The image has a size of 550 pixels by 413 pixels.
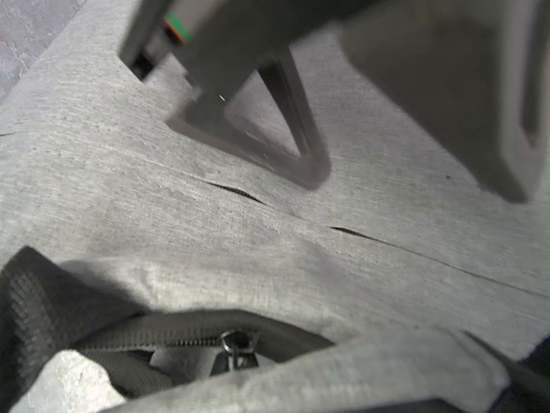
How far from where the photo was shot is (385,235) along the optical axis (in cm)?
15.7

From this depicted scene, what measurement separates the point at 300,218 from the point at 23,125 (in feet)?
0.59

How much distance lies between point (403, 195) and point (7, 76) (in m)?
0.33

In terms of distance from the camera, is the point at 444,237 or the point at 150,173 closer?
the point at 150,173

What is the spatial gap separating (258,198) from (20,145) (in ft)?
0.46

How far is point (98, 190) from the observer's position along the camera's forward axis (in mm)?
127

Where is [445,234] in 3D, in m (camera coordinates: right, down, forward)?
(0.081, 0.013, 0.162)

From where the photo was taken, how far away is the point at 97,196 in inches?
4.97

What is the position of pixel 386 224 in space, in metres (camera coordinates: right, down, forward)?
(0.053, 0.008, 0.159)

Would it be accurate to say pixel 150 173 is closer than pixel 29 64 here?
Yes

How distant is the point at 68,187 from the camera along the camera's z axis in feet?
0.41

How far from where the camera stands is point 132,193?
0.13 m

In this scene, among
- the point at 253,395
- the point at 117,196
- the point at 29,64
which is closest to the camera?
the point at 253,395

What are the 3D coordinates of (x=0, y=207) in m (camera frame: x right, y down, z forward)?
(-0.131, 0.001, 0.125)

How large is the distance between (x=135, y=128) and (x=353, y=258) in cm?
12.3

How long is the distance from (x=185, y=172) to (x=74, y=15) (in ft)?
0.82

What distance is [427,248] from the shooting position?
158 millimetres

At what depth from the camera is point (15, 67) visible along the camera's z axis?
23.8 cm

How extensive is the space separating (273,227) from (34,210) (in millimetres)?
111

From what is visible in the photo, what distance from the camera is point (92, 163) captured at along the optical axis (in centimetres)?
13.3

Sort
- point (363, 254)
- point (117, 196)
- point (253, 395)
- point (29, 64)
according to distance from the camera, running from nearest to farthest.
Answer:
point (253, 395), point (117, 196), point (363, 254), point (29, 64)

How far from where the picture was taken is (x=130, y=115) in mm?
149
